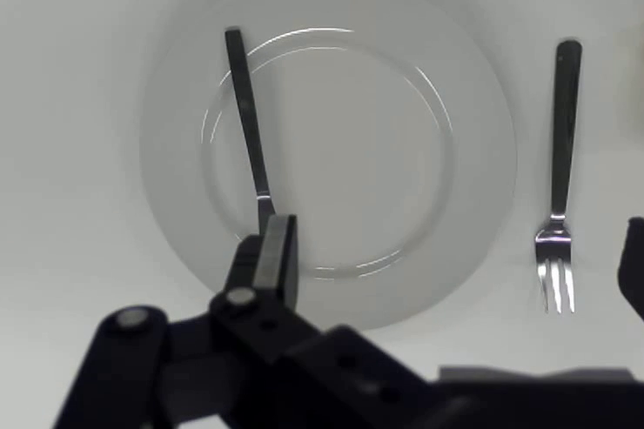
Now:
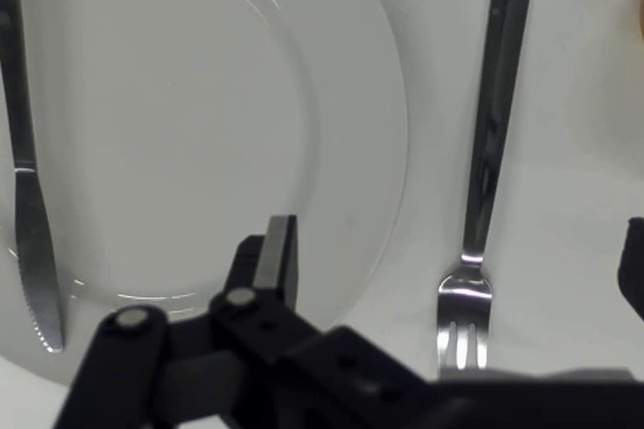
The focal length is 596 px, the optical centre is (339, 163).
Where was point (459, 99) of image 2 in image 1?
[540, 116]
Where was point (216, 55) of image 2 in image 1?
[378, 108]
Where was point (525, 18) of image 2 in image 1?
[580, 61]
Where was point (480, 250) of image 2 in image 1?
[563, 210]
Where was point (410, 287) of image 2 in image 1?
[517, 238]
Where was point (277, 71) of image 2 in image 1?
[420, 114]
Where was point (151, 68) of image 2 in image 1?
[335, 121]
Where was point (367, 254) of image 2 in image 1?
[493, 223]
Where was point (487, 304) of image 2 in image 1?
[568, 245]
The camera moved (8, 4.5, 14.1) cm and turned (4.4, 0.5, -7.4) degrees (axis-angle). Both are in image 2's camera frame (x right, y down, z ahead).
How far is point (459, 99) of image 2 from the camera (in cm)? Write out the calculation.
Same point in image 1: (540, 116)
Lens distortion: small
With the camera's turn undone = (540, 116) rotated by (-4.4, -0.5, 7.4) degrees = (535, 188)
Shift in y = 188 - 99 = 89 px
Pixels from centre = 188 - 163 = 25 px
Depth = (focal length * move down - pixels from centre * move ahead) / shift = (596 * 4.5 - 25 * 14.1) / 89 = (2682 - 352.5) / 89 = 2329.5 / 89 = 26.2 cm
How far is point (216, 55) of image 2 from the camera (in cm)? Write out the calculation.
Same point in image 1: (378, 108)
Lens distortion: small
With the camera's turn undone = (378, 108) rotated by (-4.4, -0.5, 7.4) degrees = (376, 159)
Shift in x = 376 - 216 = 160 px
Pixels from centre = 376 - 339 = 37 px
Depth = (focal length * move right - pixels from centre * move ahead) / shift = (596 * 8 - 37 * 14.1) / 160 = (4768 - 521.7) / 160 = 4246.3 / 160 = 26.5 cm
